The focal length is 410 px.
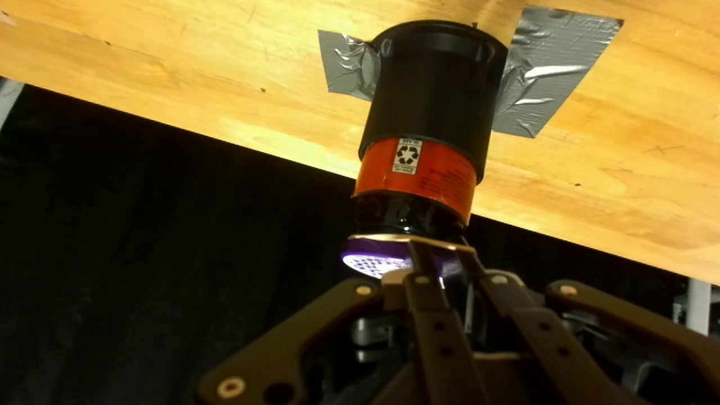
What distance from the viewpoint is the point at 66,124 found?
0.69 meters

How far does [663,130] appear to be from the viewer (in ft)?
0.90

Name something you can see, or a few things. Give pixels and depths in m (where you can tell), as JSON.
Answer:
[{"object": "brown cup", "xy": [413, 182], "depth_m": 0.219}, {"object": "rubber band", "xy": [377, 236]}, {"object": "black holder", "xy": [432, 95], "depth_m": 0.231}]

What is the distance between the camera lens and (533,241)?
687 millimetres

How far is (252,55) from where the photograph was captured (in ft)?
1.02

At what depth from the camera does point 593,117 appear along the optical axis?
0.28 m

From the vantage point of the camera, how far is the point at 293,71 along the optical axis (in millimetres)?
315

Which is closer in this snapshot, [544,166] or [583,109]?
[583,109]

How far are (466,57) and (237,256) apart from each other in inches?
20.73

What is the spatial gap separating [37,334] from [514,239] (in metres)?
0.76

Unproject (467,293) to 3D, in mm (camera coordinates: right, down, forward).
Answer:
(36, 31, 142)

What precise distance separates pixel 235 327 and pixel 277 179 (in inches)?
9.57

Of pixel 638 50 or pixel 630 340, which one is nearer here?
pixel 630 340

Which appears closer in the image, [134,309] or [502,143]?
[502,143]

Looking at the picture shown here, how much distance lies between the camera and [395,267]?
0.22 meters

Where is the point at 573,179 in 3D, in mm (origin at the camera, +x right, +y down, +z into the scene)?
(187, -22, 366)

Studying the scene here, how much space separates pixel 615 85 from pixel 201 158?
2.029 ft

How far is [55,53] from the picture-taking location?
38.5 cm
